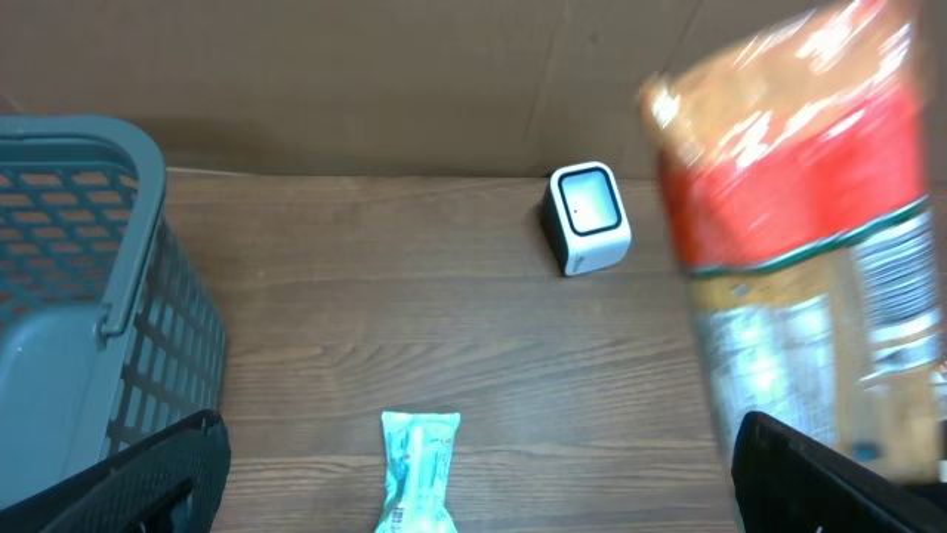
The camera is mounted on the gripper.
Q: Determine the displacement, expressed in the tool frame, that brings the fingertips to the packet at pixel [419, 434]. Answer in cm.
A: left by 6.2 centimeters, then down by 31.4 centimeters, then forward by 31.2 centimeters
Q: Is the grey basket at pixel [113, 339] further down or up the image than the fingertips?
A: up
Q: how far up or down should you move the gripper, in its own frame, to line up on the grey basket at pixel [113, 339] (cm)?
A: down by 9.9 centimeters
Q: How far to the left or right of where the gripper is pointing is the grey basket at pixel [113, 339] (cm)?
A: left by 22.8 centimeters
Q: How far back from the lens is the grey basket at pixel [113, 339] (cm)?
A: around 29.7 centimeters
